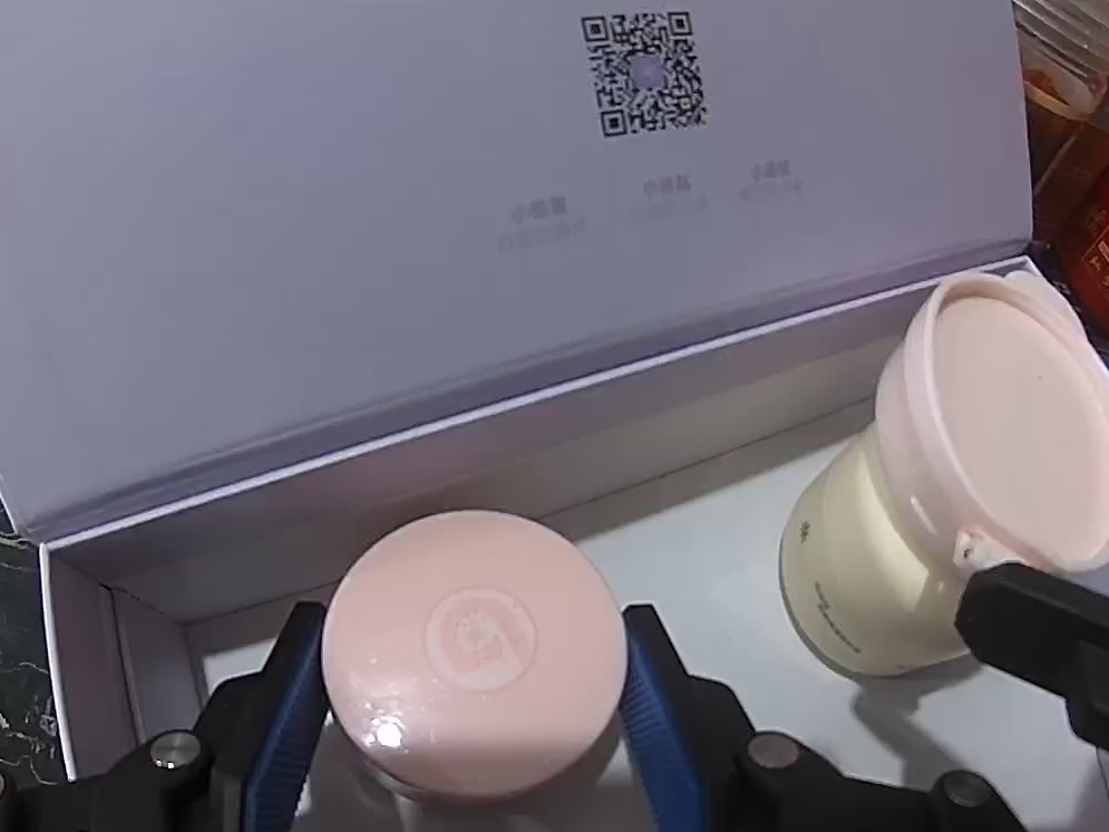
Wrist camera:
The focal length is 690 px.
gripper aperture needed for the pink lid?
about 4.9 centimeters
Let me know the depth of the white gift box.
about 10.8 centimeters
